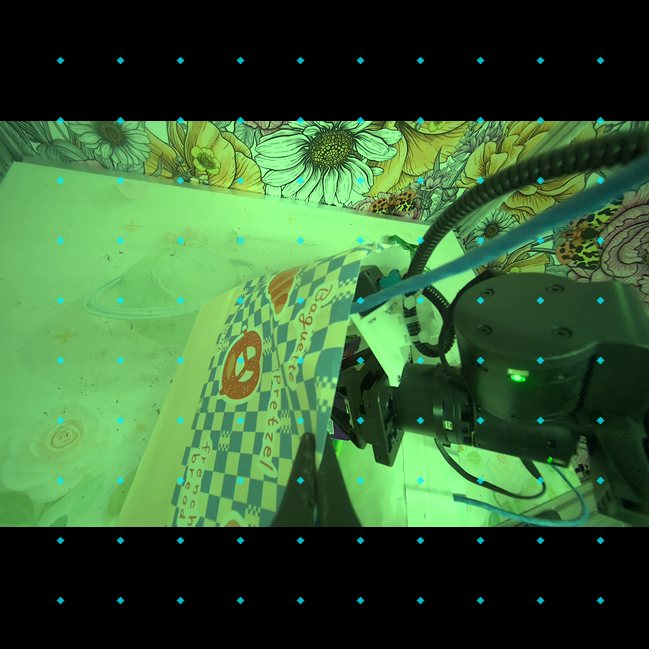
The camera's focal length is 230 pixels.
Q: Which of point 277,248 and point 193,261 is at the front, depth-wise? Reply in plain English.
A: Looking at point 277,248 and point 193,261, what sits nearer the lens is point 193,261.
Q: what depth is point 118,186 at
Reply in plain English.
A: The range from the camera to point 118,186 is 46.9 cm.
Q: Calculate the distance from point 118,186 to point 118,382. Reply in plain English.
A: Measured in 3D, the distance from point 118,186 to point 118,382 is 38.6 cm.
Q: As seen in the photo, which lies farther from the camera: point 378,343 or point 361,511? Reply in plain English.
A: Of point 378,343 and point 361,511, the camera is farther from point 361,511.
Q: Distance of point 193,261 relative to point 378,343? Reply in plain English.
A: The Euclidean distance from point 378,343 to point 193,261 measures 41.0 cm.
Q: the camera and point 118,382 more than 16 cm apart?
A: yes
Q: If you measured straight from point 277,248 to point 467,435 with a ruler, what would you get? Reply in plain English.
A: distance from point 277,248 to point 467,435 is roughly 46.8 cm
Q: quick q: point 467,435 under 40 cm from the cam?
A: yes
